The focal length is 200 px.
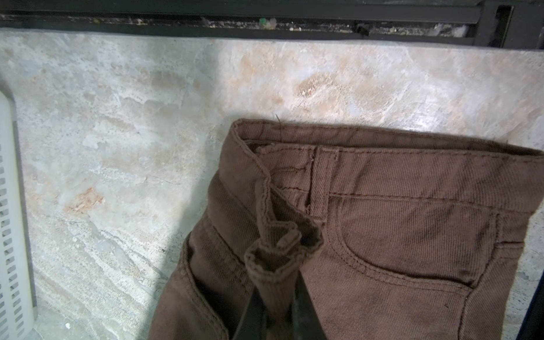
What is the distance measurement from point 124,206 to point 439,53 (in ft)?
0.95

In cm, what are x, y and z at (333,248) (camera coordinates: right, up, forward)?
(4.8, -5.7, 15.4)

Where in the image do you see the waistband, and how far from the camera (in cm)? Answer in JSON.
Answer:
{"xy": [415, 174], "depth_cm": 13.4}

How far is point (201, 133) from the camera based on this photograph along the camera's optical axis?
17.0cm

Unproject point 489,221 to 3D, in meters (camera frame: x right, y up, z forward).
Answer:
(0.150, -0.033, 0.131)

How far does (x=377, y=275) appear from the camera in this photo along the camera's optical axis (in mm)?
151

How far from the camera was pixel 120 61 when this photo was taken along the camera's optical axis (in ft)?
0.56

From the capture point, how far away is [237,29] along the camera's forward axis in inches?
6.63

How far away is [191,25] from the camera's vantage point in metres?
0.18

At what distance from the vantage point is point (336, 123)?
0.15 meters

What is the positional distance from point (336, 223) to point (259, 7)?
0.17 metres

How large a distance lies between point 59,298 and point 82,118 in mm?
217

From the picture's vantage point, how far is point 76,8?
191 mm

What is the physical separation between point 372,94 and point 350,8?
67 mm

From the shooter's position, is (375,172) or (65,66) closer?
(375,172)

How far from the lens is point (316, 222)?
0.489 feet

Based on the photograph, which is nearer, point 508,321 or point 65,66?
point 508,321

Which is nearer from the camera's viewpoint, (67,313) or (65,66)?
(65,66)
